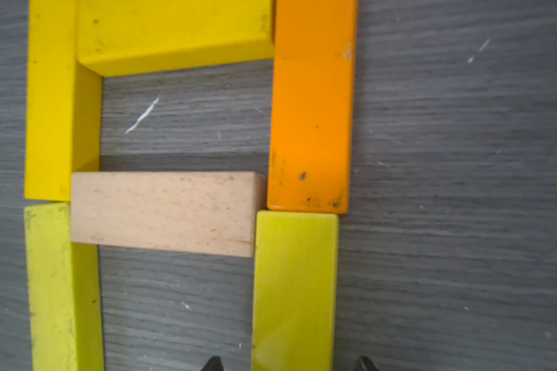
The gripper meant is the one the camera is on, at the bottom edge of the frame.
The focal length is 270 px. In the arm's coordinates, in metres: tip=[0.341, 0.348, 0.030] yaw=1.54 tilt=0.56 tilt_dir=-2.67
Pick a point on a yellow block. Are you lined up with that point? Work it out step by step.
Yellow block: pixel (293, 290)
Spot straight below the gripper: (296, 369)
Offset right in the image ≈ 0.002 m
Offset up in the image ≈ 0.029 m
Image right, in the arm's axes = (cos(yaw), sin(yaw)) = (cos(1.54), sin(1.54)) = (0.031, 1.000)
Image up, in the arm's axes = (-sin(yaw), cos(yaw)) = (-1.000, 0.031)
Move = offset right · image right + offset up · image up = 0.002 · (0.031, 1.000) + 0.029 · (-1.000, 0.031) = (-0.029, 0.003) m
Goal = tip + move = (0.341, 0.348) + (-0.029, 0.003) = (0.312, 0.351) m
Distance to move = √((-0.029)² + 0.003²) = 0.029 m
Lined up (within 0.02 m)? 0.029 ≥ 0.02, so no
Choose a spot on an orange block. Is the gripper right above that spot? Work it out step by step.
Orange block: pixel (312, 95)
Spot straight below the gripper: (296, 369)
Offset right in the image ≈ 0.006 m
Offset up in the image ≈ 0.089 m
Image right, in the arm's axes = (cos(yaw), sin(yaw)) = (cos(1.54), sin(1.54)) = (0.031, 1.000)
Image up, in the arm's axes = (-sin(yaw), cos(yaw)) = (-1.000, 0.031)
Move = offset right · image right + offset up · image up = 0.006 · (0.031, 1.000) + 0.089 · (-1.000, 0.031) = (-0.089, 0.009) m
Goal = tip + move = (0.341, 0.348) + (-0.089, 0.009) = (0.252, 0.357) m
Distance to move = √((-0.089)² + 0.009²) = 0.089 m
Lined up (within 0.02 m)? 0.089 ≥ 0.02, so no
